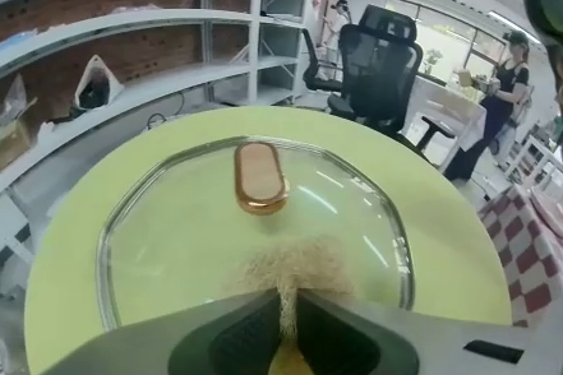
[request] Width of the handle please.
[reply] About 3.3 cm
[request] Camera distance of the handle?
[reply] About 13.1 cm
